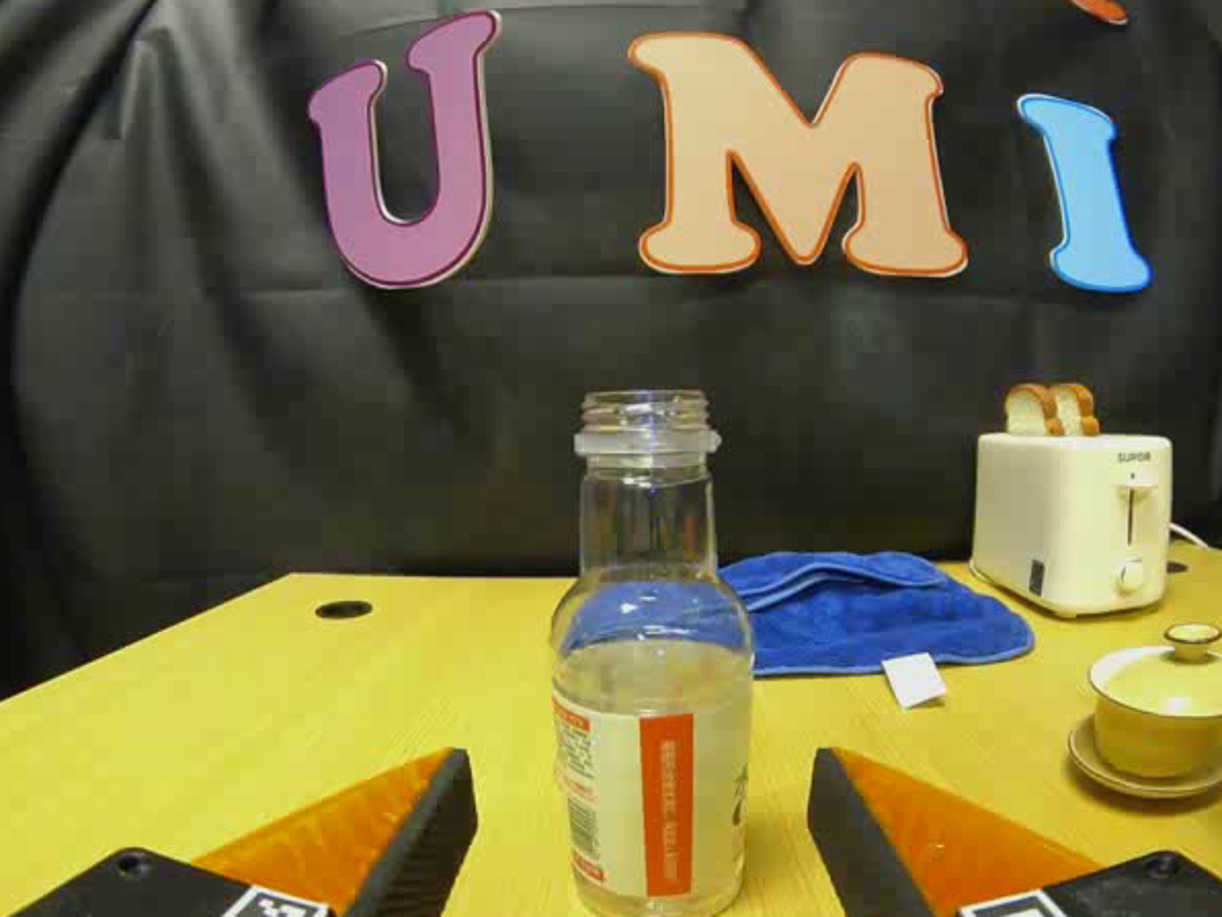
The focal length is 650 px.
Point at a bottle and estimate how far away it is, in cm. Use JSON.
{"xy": [644, 624], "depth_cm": 15.9}
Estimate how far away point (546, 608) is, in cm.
56.1
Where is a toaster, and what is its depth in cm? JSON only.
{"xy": [1073, 491], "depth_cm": 41.9}
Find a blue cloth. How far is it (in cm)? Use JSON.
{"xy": [845, 608], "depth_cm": 44.9}
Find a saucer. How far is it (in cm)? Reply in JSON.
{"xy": [1102, 772], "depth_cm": 19.8}
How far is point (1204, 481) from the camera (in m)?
0.594
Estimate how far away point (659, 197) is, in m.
0.572
